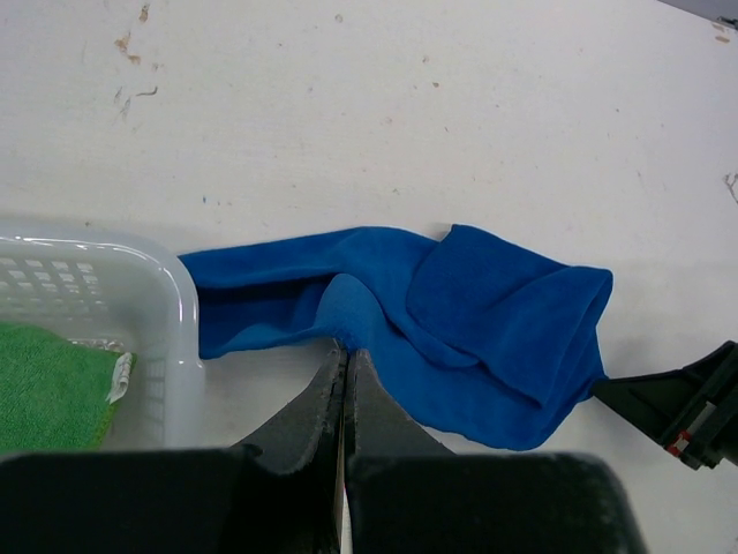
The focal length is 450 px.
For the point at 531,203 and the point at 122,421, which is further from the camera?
the point at 531,203

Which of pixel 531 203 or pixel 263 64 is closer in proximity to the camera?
pixel 263 64

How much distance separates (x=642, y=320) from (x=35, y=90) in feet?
1.888

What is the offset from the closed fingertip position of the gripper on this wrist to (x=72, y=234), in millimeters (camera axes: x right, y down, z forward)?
(-136, -46, 62)

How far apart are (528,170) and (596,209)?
0.094 metres

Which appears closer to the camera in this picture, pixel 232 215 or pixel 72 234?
pixel 72 234

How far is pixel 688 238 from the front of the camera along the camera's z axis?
53.5 centimetres

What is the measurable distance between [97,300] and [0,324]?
0.052m

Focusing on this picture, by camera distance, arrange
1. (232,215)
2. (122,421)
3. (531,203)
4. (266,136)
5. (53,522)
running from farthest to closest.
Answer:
(531,203)
(266,136)
(232,215)
(122,421)
(53,522)

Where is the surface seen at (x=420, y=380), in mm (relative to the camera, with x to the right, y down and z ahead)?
(34, 76, 346)

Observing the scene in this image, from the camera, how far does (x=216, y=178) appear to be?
13.38 inches

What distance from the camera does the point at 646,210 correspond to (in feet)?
1.692

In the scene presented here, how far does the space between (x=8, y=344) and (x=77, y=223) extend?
98 millimetres

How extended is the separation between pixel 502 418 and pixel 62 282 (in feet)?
1.042

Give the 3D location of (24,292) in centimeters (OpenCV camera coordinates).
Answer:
(-18.5, 0.6, 23.4)

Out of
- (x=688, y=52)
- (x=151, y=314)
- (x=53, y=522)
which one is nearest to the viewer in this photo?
(x=53, y=522)

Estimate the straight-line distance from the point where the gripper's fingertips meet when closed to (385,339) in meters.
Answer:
0.189

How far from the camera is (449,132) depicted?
1.413 ft

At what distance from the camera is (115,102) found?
1.061 ft

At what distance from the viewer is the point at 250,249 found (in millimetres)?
330

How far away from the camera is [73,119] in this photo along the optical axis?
31.1 centimetres

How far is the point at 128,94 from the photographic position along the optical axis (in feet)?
1.075

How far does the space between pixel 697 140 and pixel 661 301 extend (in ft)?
0.801

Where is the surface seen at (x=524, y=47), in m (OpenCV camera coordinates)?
(0.163, -0.257, 0.492)

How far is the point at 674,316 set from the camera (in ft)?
1.637

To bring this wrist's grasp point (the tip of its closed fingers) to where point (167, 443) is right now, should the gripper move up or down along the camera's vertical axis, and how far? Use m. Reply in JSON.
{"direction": "down", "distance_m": 0.053}

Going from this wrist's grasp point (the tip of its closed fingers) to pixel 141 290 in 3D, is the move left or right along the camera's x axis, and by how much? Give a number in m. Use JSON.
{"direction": "left", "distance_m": 0.116}
